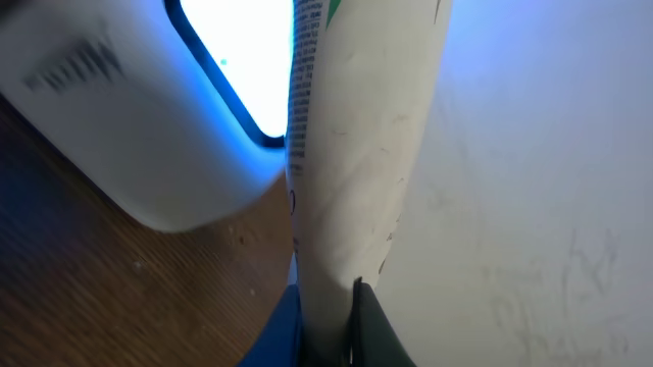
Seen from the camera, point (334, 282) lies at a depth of 8.2cm.
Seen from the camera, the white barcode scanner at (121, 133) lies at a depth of 11.9cm.
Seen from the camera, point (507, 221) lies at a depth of 25.9cm.
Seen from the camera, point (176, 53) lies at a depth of 10.8cm.
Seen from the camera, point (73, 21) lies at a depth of 9.9cm.
